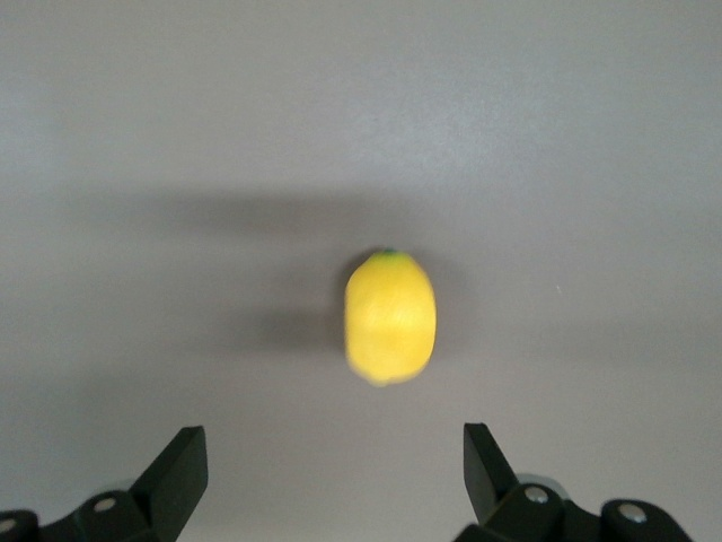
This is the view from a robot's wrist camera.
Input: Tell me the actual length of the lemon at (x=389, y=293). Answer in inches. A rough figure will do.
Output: 3
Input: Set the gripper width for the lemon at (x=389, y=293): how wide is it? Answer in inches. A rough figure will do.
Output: 2
